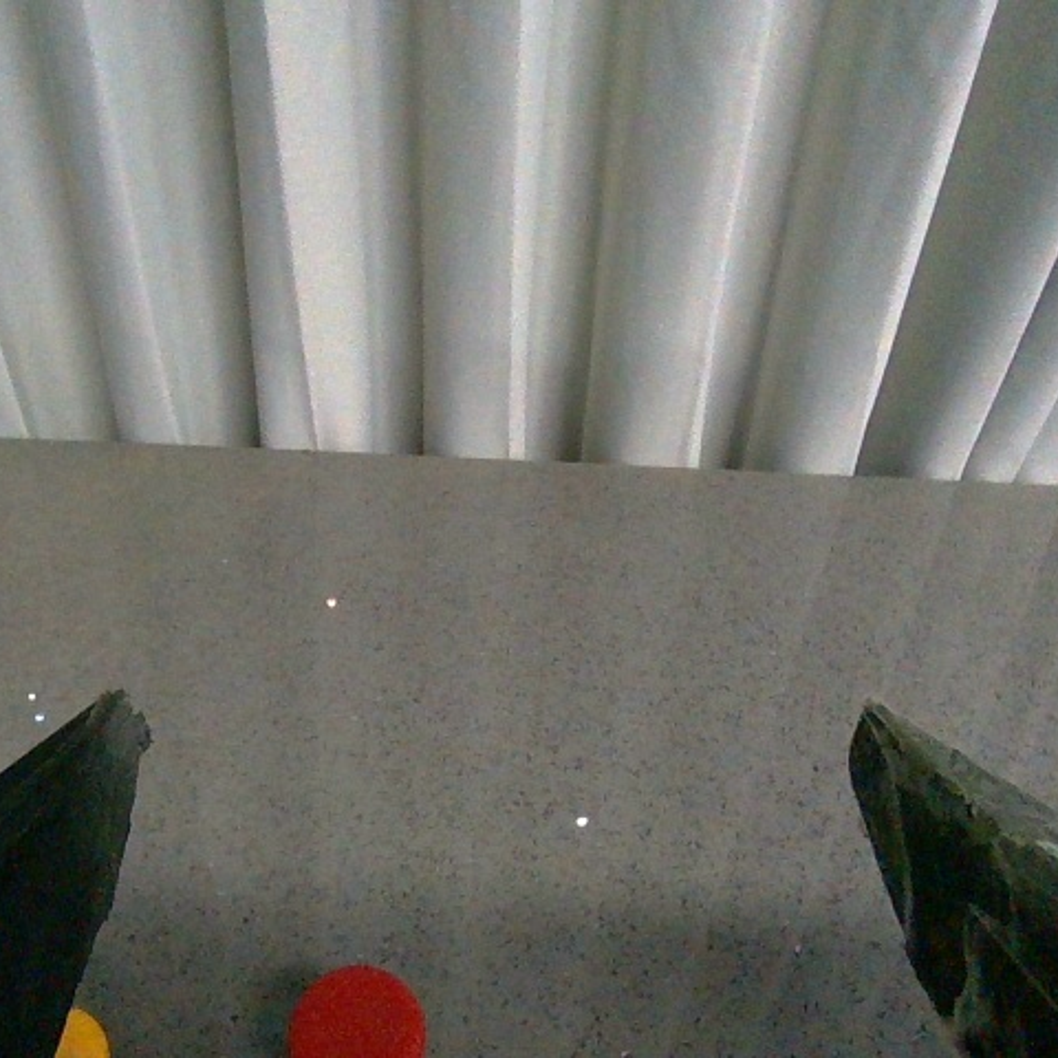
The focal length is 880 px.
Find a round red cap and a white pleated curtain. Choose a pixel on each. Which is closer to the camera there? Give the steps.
Round red cap: pixel (360, 1015), depth: about 24.0 cm
White pleated curtain: pixel (411, 221), depth: about 62.2 cm
Compare the depths: 24.0 < 62.2
Answer: round red cap
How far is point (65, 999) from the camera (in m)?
0.09
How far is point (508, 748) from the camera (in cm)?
43.4
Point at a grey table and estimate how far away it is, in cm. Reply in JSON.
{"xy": [411, 571], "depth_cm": 57.5}
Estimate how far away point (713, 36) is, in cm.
52.1
